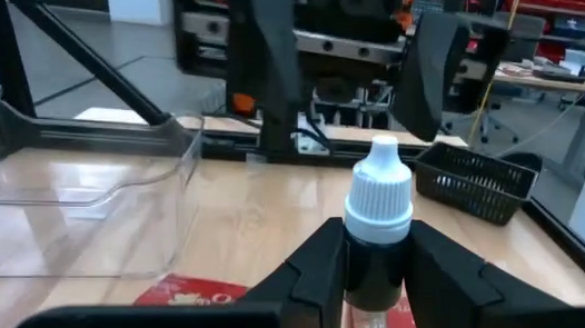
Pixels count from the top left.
<question>How far is the black basket from me, looking through this camera? (in cm)</question>
<answer>47.0</answer>
<question>Please work out how wide the black basket is. (in cm)</question>
<answer>14.4</answer>
